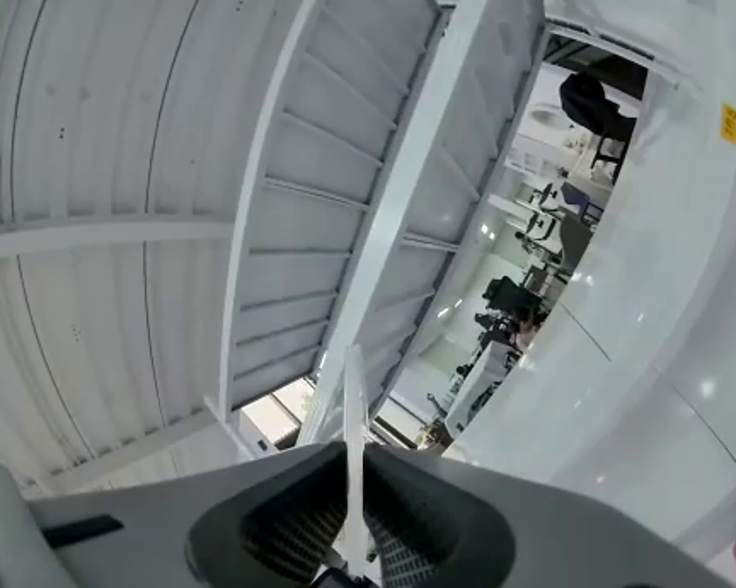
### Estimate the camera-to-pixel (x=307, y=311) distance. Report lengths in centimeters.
Its depth is about 111.6 centimetres.

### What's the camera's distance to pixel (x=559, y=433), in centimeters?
Close to 30.2 centimetres.

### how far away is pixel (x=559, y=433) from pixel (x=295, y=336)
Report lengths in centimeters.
Around 102.6 centimetres.

